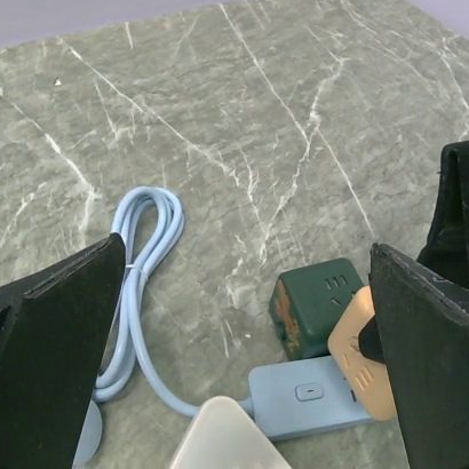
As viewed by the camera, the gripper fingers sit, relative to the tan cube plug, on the left.
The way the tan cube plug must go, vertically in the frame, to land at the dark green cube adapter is up.
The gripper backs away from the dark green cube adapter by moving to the left.
